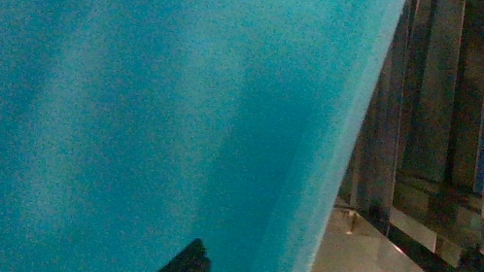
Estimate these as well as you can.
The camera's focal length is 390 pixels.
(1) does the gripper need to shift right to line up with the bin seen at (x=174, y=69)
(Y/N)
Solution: N
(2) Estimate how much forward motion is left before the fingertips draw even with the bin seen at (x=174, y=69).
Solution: 0.094 meters
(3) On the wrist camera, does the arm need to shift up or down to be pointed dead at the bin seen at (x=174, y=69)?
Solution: up
